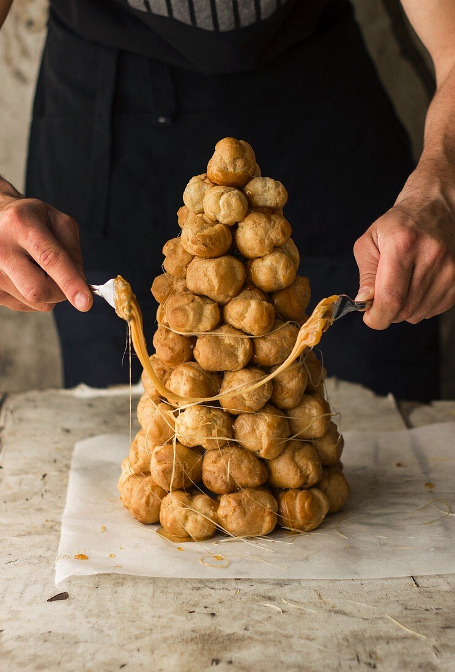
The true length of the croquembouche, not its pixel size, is 0.322 m.
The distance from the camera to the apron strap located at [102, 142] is 1.253 m.
